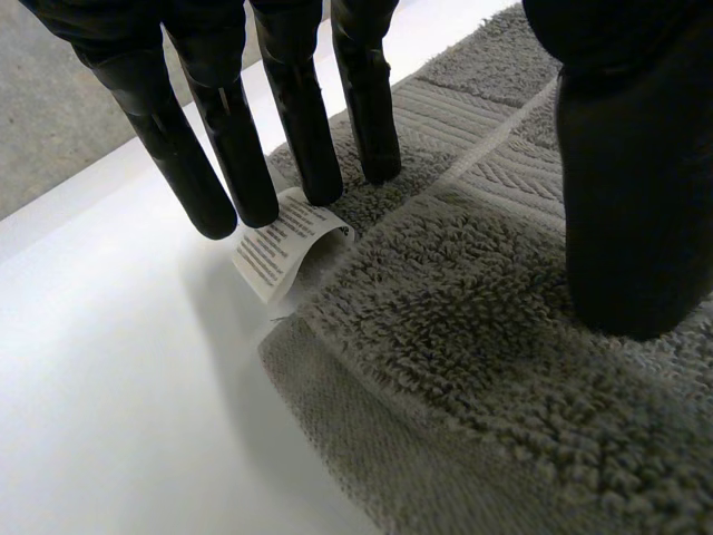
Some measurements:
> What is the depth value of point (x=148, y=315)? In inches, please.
7.3 in
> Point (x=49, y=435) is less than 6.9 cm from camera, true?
No
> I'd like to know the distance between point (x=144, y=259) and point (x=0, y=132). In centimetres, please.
32.0 cm
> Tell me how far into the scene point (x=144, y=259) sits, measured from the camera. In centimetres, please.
22.6 cm
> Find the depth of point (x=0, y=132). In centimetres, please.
41.2 cm
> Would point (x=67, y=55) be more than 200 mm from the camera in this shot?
Yes
